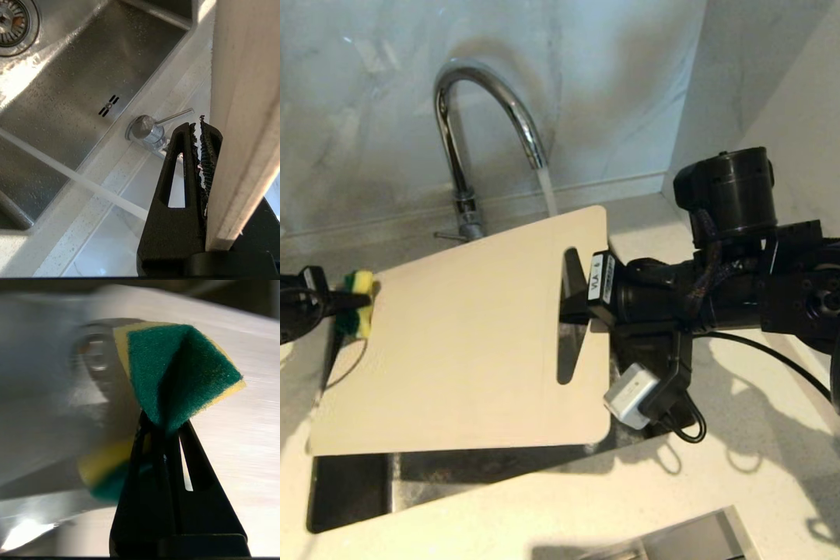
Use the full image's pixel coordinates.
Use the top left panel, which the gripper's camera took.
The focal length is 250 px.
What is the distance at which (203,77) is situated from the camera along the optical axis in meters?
0.649

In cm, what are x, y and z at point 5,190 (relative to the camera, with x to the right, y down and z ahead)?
(-26.4, 10.1, 54.0)

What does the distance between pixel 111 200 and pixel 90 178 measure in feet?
0.233

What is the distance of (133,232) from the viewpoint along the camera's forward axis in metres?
0.549

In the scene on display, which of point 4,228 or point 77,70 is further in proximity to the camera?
point 77,70

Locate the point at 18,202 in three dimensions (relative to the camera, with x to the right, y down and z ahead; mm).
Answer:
(-233, 122, 525)

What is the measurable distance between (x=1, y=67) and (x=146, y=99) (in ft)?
1.098

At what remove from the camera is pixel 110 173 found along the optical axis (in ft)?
1.940

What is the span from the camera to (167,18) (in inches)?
25.73

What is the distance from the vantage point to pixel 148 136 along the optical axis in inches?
21.63

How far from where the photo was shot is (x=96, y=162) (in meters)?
0.545

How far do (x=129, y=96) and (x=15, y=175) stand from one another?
0.945 feet

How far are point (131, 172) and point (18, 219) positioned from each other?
0.236 m

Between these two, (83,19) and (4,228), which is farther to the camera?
(83,19)

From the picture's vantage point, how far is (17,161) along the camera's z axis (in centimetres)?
56.5

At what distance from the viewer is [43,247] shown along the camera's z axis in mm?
523

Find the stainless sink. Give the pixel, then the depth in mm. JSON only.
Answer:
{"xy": [53, 97], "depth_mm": 605}
